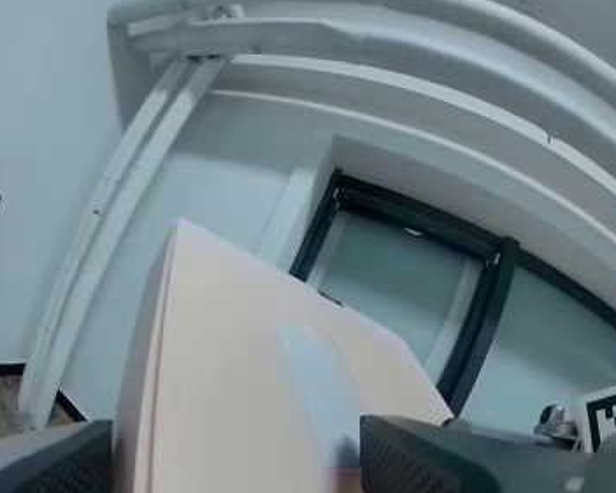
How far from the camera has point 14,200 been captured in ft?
2.536

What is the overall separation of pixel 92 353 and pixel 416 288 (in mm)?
1655

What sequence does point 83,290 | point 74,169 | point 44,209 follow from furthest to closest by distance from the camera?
point 74,169 → point 44,209 → point 83,290

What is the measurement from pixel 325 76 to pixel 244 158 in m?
0.518

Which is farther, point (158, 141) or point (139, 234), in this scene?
point (139, 234)

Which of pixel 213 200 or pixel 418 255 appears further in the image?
pixel 418 255

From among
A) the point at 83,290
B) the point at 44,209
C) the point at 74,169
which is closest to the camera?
the point at 83,290

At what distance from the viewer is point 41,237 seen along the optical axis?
0.939 meters

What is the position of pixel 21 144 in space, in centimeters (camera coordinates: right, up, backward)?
(-121.2, 53.5, -74.9)

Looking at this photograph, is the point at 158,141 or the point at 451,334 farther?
the point at 451,334

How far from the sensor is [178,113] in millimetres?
1047

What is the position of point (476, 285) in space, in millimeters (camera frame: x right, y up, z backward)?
(842, -163, -1255)

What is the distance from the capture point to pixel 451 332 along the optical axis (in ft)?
3.947

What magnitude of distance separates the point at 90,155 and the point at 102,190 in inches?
16.11

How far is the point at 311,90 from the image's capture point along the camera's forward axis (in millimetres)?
1244

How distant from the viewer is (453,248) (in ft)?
4.226

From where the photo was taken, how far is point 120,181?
0.966 meters

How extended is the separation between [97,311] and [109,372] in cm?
32.3

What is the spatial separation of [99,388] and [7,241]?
86.8 cm

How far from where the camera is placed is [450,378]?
1082 mm

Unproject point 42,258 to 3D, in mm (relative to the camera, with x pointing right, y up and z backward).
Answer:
(-1366, -3, -968)

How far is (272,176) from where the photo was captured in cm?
114.3

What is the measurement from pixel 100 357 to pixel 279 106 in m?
1.524
